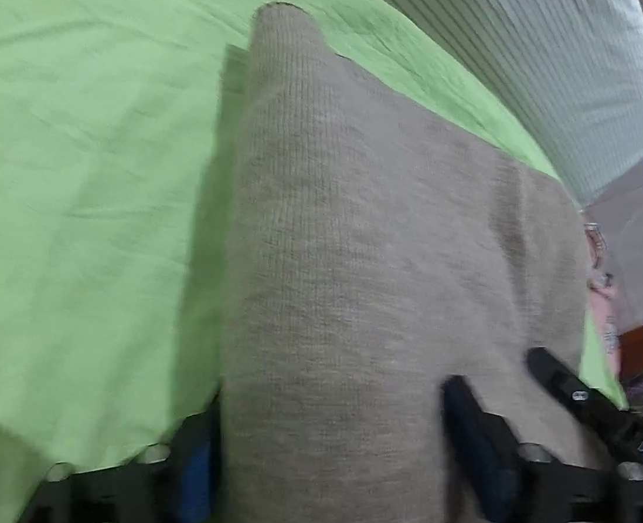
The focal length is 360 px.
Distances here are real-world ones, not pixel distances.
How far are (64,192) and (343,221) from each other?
0.087 meters

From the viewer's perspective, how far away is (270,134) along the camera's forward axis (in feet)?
0.363

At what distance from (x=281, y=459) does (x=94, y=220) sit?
0.283 ft

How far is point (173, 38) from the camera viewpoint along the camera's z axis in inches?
5.38

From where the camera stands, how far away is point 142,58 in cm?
12.3

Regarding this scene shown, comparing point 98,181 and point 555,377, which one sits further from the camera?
point 555,377

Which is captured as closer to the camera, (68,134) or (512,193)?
(68,134)

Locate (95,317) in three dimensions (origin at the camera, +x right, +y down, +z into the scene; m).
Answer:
(-0.064, 0.014, 0.087)

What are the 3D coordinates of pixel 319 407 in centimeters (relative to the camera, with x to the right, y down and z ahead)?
(-0.1, 3.3, 7.8)

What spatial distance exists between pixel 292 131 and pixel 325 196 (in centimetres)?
2.6

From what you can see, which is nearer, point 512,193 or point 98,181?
point 98,181

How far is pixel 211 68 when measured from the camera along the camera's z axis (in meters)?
0.147

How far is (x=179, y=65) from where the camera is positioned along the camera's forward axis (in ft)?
0.443

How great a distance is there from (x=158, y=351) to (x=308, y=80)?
0.104 meters

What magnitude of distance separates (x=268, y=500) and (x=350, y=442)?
0.025 metres

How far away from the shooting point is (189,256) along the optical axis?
11.3 centimetres

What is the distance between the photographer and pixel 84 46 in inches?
4.16

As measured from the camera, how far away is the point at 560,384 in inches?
6.38

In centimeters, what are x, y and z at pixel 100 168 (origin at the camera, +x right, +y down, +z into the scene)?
(-7.3, -3.1, 10.0)

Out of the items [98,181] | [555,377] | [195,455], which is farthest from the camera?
[555,377]

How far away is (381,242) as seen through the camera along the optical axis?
4.18 inches

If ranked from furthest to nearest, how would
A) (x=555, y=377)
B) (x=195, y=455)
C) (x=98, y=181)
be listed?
(x=555, y=377) > (x=98, y=181) > (x=195, y=455)

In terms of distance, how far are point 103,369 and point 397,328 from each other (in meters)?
0.084
